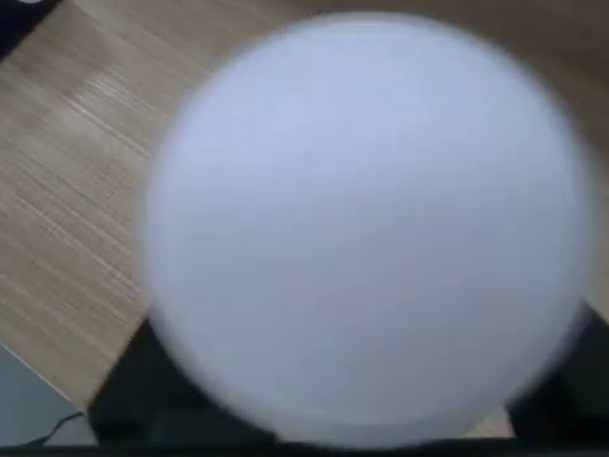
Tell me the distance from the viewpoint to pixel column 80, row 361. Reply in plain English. Roughly 8.9in.
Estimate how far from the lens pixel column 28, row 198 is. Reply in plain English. About 10.3in.
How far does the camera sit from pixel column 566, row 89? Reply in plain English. 10.5in from the camera.
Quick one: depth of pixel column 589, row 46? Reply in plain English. It's 11.0in away.
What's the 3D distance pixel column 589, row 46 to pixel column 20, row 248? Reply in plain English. The distance is about 15.4in.
